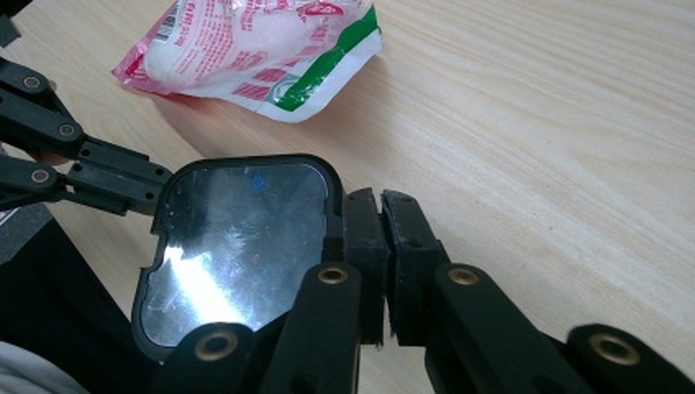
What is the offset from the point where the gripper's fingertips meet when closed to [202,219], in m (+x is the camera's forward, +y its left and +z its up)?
(0.009, 0.058, -0.001)

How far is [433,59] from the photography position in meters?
0.24

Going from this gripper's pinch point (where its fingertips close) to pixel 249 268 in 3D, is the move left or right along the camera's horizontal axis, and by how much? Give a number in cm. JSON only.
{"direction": "left", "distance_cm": 3.6}

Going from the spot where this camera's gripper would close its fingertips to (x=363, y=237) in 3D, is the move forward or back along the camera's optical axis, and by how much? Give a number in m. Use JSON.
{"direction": "back", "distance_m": 0.032}

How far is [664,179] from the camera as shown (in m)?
0.19

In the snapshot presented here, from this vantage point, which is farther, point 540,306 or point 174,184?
point 540,306

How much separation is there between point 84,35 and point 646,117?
44.4 cm

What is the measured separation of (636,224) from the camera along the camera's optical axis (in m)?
0.18

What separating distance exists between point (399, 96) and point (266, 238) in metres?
0.17

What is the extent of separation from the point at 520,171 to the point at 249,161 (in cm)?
15.8

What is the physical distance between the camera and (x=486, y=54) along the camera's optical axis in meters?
0.23

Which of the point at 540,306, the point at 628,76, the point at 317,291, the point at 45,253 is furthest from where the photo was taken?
the point at 45,253

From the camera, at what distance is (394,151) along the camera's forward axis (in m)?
0.22

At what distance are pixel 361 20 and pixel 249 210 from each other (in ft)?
0.45

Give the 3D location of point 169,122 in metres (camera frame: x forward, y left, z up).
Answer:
(0.269, 0.134, 0.056)

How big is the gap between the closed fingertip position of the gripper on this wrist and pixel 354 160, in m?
0.12

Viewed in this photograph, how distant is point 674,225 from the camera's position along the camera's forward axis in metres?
0.18

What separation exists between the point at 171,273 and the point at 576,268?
0.19 m

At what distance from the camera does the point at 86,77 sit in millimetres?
304

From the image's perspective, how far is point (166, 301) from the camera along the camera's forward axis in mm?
122

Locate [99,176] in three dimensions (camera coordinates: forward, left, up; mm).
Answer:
(140, 98, 8)

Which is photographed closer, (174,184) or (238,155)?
(174,184)

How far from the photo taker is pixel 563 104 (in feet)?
0.70

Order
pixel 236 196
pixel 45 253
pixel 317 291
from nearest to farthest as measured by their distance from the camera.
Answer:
pixel 317 291
pixel 236 196
pixel 45 253

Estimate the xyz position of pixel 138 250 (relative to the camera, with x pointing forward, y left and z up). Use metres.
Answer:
(0.235, 0.138, -0.036)

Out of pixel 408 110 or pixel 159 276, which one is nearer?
pixel 159 276

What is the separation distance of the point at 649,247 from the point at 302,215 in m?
0.18
